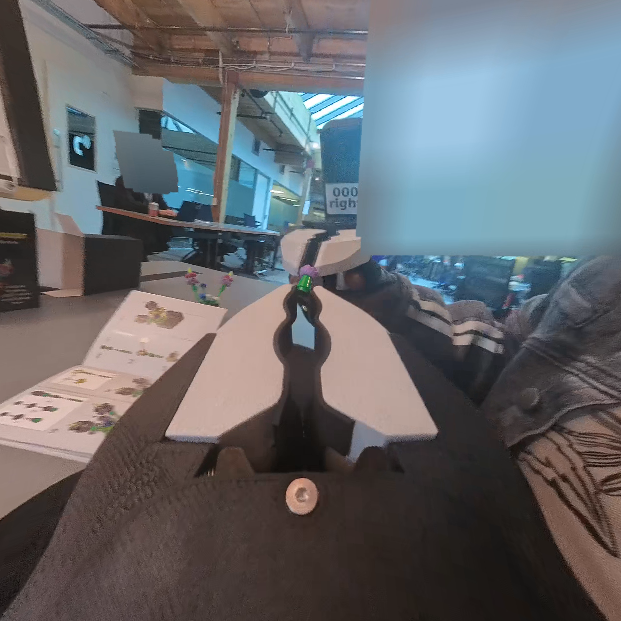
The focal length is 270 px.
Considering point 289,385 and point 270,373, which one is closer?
point 270,373

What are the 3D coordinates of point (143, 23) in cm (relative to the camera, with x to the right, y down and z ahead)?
(-245.6, -422.1, 392.6)

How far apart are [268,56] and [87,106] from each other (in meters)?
2.85

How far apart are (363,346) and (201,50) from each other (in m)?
6.01

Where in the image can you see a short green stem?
(303, 285)

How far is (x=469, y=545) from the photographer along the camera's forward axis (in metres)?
0.04

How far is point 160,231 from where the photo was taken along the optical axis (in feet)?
8.75

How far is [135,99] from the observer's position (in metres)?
4.64

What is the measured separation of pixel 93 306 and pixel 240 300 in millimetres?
276

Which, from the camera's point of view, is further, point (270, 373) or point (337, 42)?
point (337, 42)

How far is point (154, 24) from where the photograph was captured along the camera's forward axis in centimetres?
395.4

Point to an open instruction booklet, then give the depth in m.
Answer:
[149,335], 0.297 m

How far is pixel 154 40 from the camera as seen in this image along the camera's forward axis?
4.12 meters

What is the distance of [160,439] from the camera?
0.06m

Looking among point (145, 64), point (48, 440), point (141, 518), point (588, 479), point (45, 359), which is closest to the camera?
point (141, 518)

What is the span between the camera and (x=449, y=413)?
69mm

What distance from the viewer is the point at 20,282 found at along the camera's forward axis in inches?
14.23

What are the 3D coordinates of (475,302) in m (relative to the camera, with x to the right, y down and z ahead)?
(0.194, -0.009, 0.325)

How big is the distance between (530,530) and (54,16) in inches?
237.94
